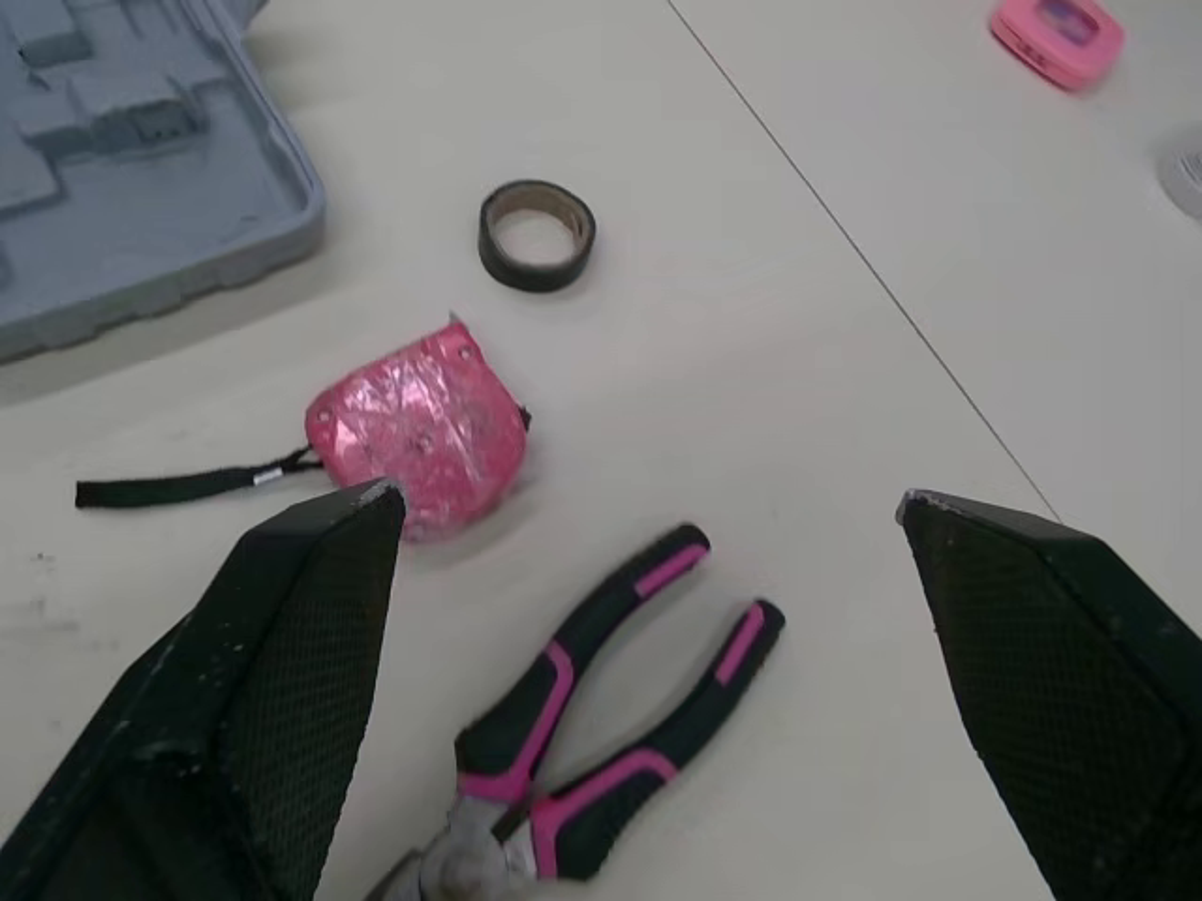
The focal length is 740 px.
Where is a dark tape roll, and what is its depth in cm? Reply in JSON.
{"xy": [549, 198], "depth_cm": 26.7}
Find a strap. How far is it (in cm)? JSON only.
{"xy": [173, 488], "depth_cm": 20.7}
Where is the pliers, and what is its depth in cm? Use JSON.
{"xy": [511, 836], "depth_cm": 18.3}
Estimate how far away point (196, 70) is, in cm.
24.7
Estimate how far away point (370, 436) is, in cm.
21.0
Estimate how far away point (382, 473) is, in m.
0.208
